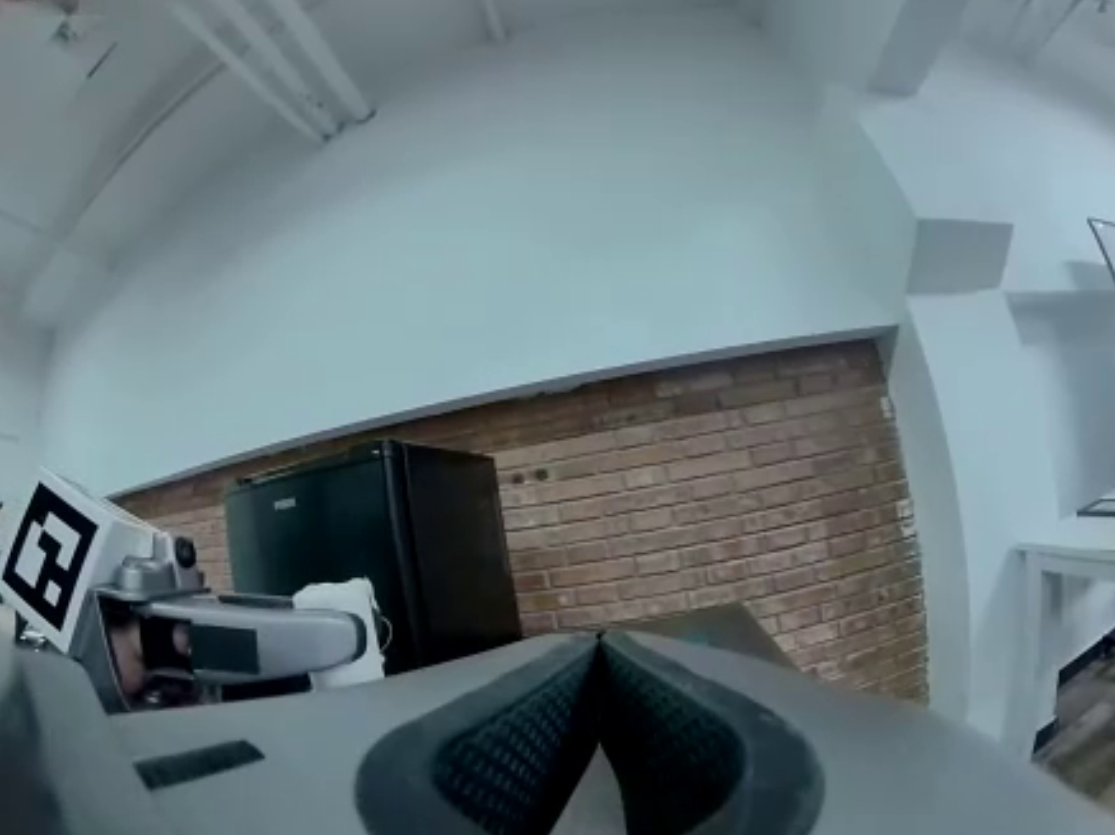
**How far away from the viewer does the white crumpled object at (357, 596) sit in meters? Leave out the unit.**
0.165

